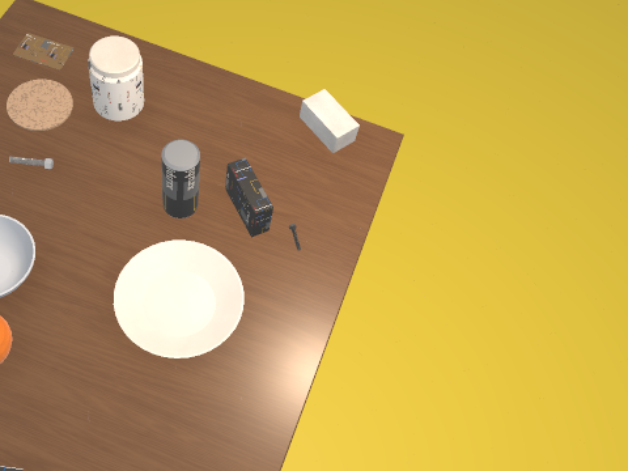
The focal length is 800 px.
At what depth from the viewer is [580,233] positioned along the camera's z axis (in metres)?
2.07

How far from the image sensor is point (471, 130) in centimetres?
218.7

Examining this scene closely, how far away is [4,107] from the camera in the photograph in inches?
48.80

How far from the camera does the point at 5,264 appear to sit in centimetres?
110.4

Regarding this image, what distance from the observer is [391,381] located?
179.1 cm

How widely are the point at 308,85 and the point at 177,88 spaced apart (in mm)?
913

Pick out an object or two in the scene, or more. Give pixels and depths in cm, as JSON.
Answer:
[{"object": "can", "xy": [181, 178], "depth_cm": 109.1}, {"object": "coaster", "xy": [39, 105], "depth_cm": 124.7}, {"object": "block", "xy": [329, 121], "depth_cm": 126.8}, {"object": "plate", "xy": [178, 298], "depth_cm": 111.8}]

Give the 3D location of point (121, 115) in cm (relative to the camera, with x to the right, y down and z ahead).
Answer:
(-30.4, -18.9, 124.2)

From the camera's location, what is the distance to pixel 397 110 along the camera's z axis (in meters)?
2.18

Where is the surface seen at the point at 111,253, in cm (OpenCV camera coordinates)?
(-29.2, 2.6, 114.2)

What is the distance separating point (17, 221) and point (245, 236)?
325mm

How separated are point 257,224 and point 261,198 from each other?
41 mm

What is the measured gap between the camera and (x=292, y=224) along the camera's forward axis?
119.8 centimetres

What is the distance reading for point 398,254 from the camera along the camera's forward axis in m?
1.96
